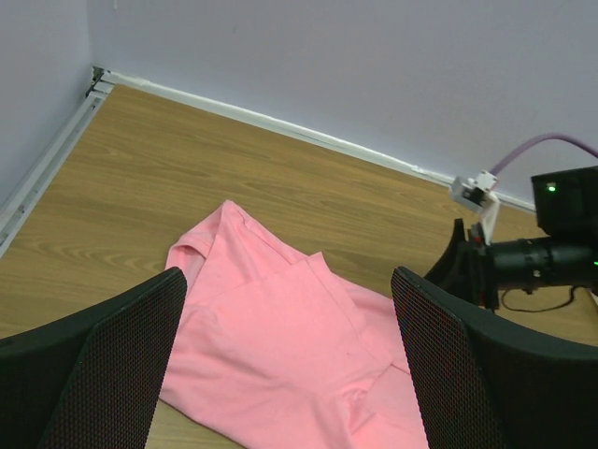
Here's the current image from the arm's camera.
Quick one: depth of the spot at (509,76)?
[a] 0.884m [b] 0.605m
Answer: [b]
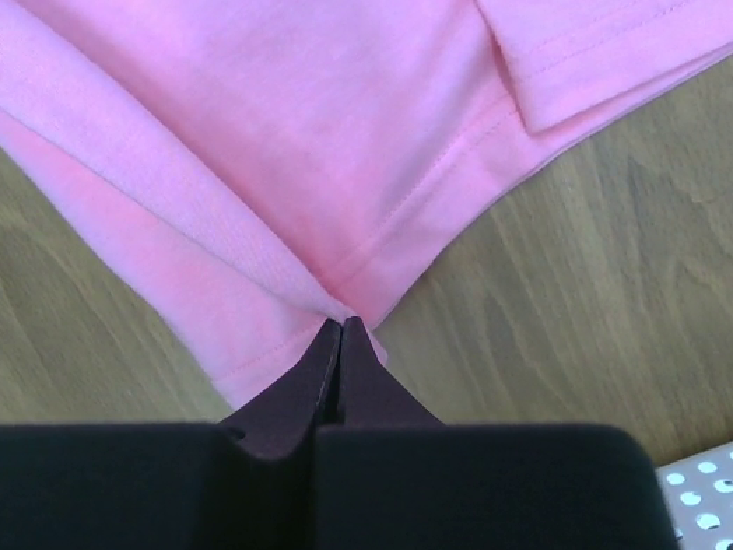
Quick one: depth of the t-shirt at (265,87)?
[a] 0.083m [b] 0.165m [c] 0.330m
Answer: [b]
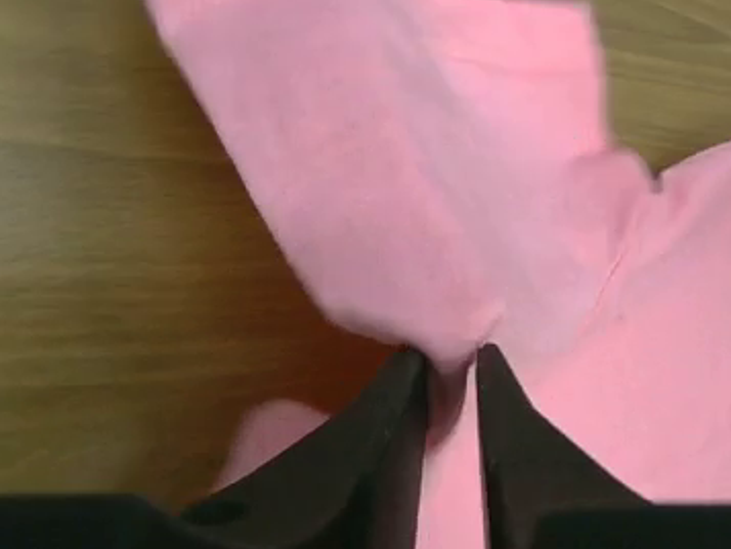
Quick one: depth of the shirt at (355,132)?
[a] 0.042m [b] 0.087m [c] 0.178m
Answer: [c]
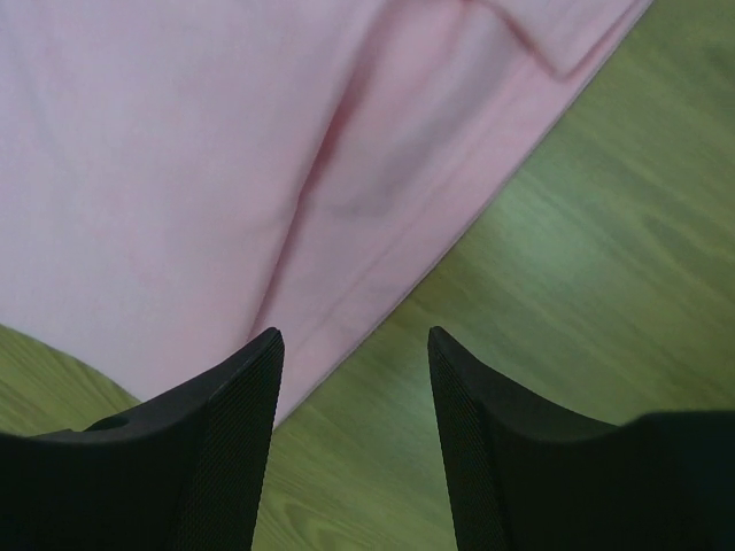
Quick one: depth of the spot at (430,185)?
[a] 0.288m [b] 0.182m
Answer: [b]
